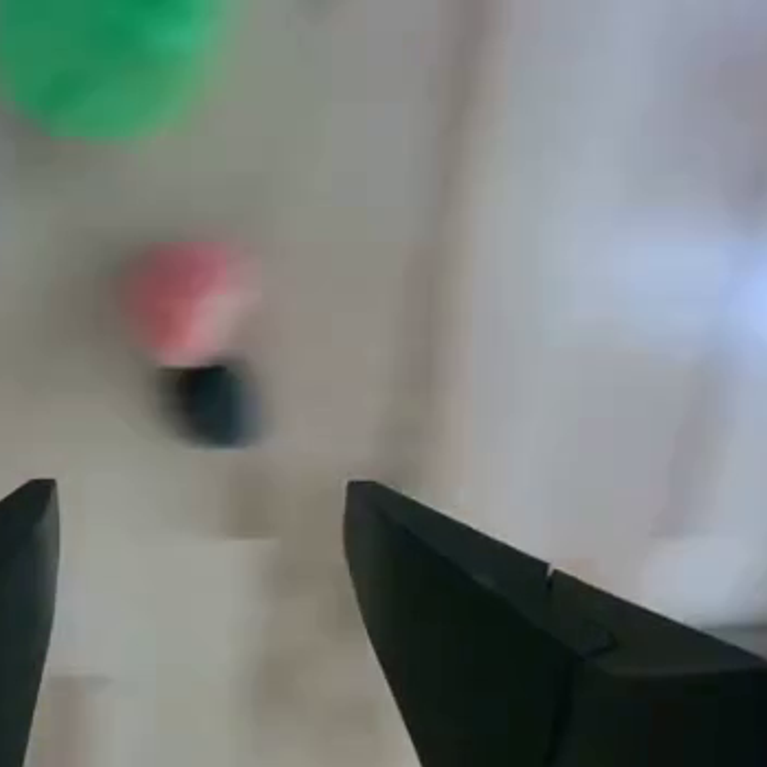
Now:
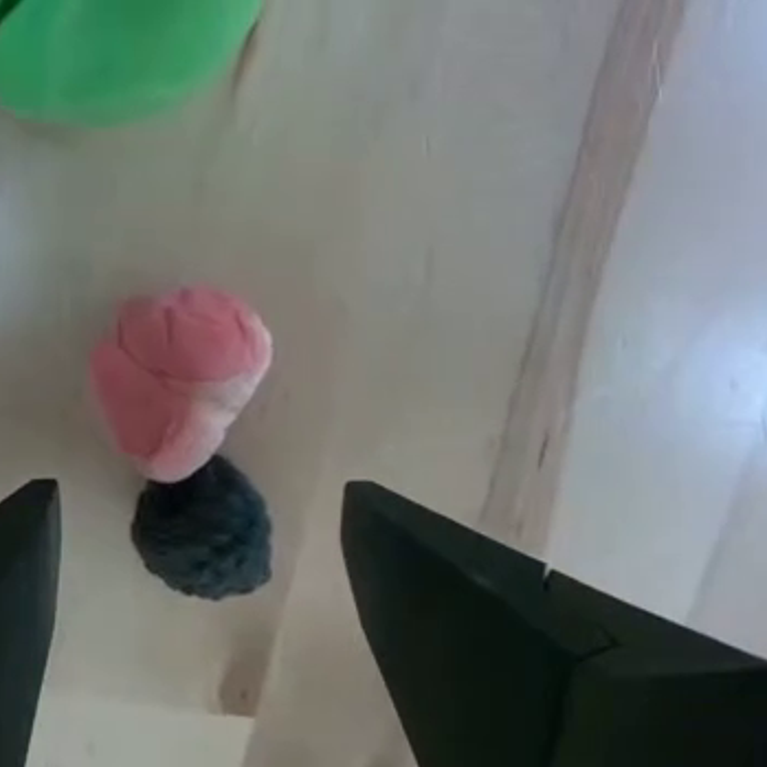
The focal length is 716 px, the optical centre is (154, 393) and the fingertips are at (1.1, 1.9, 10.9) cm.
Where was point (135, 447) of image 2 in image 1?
[163, 343]
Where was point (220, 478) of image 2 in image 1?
[217, 365]
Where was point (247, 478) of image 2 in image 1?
[239, 361]
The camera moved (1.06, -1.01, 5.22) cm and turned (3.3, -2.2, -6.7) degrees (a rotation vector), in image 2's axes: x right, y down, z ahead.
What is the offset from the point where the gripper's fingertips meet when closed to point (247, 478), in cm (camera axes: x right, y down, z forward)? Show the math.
Same point in image 1: (239, 361)
Lens distortion: small
Without the rotation = (239, 361) rotated by (-3.3, 2.2, 6.7) degrees = (268, 414)
Disparity in y = 414 − 478 = -64 px
Pixels from centre = 414 − 393 = 21 px
Depth = (focal length × move down − pixels from centre × move ahead) ÷ disparity = (716 × (-1.01) − 21 × 5.22) ÷ (-64) = (-723.16 − 109.62) ÷ (-64) = -832.78 ÷ (-64) = 13.0 cm
Right of the camera = (x − centre x) × depth ÷ focal length = (247 − 154) × 13.0 ÷ 716 = 1.7 cm
Down from the camera = (y − centre y) × depth ÷ focal length = (478 − 393) × 13.0 ÷ 716 = 1.5 cm
From the fingertips = (right, down, depth) − fingertips = (1.7, 1.5, 13.0) − (1.1, 1.9, 10.9) = (0.6, -0.4, 2.1) cm
If I closed now, would that point be between the fingertips? no
